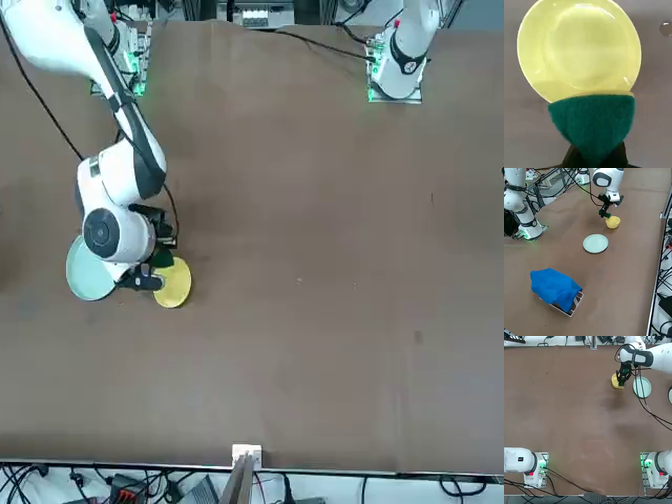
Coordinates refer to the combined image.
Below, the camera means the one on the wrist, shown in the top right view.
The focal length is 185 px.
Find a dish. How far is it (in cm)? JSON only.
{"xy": [579, 41], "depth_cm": 20.7}
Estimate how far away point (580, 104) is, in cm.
13.1
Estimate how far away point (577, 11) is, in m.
0.190
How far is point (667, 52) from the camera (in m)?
0.218
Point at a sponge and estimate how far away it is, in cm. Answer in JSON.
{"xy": [592, 125], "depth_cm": 12.7}
